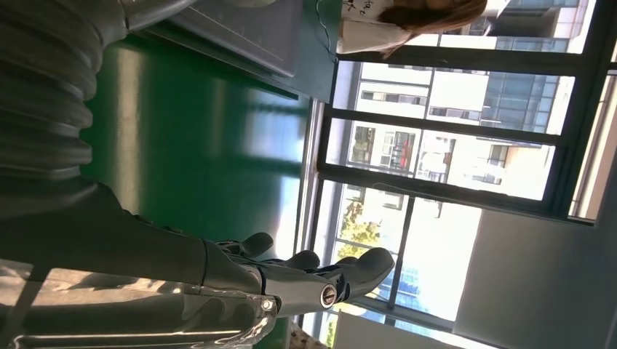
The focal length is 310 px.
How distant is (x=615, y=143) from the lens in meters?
2.15

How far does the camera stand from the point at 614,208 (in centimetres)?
211.7

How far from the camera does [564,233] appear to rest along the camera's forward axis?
7.363ft
